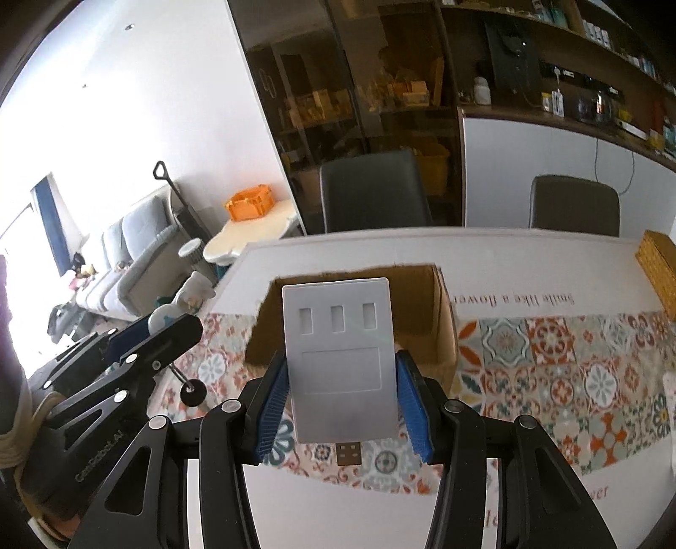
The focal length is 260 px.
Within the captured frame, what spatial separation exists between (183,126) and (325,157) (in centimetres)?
122.7

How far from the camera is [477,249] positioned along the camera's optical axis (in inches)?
21.40

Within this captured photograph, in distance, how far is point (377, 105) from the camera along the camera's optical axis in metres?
0.931

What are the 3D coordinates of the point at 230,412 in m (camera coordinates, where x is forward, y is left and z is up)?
(0.069, 0.034, -0.038)

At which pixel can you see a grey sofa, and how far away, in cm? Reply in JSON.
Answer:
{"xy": [127, 249], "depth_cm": 200.2}

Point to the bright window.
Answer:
(17,237)

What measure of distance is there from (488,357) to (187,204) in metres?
2.073

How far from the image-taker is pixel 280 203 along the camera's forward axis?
5.425 ft

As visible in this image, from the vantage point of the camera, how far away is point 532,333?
36.1 centimetres

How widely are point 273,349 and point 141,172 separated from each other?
8.199 ft

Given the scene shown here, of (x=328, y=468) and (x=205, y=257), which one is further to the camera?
(x=205, y=257)

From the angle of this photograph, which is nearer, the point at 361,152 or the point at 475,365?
the point at 475,365

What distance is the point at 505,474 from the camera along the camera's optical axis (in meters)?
0.051

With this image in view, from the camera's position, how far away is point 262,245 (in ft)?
2.540

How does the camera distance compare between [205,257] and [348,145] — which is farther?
[205,257]

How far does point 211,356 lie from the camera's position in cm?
49.8

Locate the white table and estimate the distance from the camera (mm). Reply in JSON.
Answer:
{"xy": [528, 254], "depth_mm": 493}

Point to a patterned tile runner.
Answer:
(571, 351)

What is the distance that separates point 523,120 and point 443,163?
0.459 metres

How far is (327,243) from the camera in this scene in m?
0.694

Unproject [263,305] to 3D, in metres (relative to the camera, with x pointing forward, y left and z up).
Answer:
(0.335, 0.105, -0.020)
